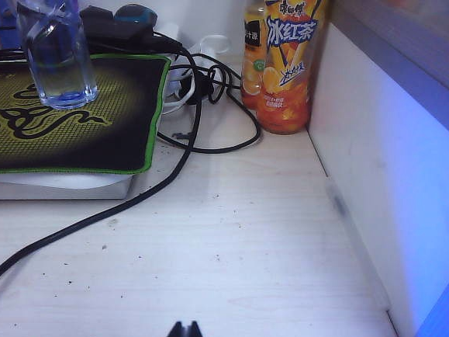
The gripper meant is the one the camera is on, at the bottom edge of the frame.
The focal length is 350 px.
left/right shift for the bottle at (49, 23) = Left: 5.6 inches
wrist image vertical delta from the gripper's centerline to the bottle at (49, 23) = Up: 1.6 inches
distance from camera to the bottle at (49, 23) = 12.0 inches
